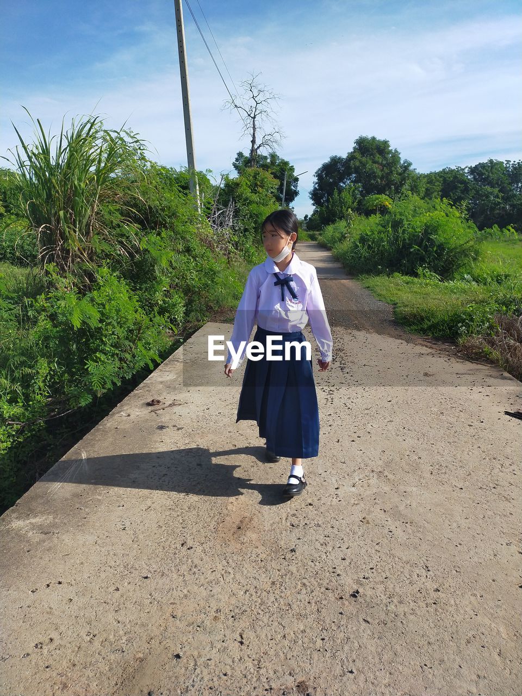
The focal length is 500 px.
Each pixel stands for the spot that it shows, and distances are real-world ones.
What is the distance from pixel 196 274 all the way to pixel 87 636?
595cm

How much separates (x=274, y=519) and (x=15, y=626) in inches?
52.6

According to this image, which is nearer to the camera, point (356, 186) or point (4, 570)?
point (4, 570)

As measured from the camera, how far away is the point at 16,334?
5.17 metres

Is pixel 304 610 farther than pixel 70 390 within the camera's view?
No

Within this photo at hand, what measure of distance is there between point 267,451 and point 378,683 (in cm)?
179

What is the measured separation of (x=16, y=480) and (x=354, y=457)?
2736 mm

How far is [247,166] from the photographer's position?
32.5 meters

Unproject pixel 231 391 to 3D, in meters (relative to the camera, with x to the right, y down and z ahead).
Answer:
(-0.29, 0.42, 4.94)

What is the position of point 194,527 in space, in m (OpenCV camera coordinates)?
(-0.36, 0.98, 2.76)

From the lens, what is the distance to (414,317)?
26.2 feet

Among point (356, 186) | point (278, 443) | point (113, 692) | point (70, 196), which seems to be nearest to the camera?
point (113, 692)

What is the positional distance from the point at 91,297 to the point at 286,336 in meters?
2.47

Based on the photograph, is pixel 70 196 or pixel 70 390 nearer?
pixel 70 390

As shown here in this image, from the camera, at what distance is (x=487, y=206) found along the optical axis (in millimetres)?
49344

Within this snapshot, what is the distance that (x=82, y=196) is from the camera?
17.8 ft

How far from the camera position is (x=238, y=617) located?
6.98ft

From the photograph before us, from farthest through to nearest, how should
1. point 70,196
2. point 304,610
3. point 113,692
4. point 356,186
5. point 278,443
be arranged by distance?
point 356,186 → point 70,196 → point 278,443 → point 304,610 → point 113,692

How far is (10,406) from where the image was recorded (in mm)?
4062

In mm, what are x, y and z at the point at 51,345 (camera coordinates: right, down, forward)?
(-1838, -22, 4438)

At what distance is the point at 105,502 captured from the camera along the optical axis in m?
3.00

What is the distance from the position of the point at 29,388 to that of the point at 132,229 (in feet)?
8.03

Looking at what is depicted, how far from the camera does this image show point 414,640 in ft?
6.55
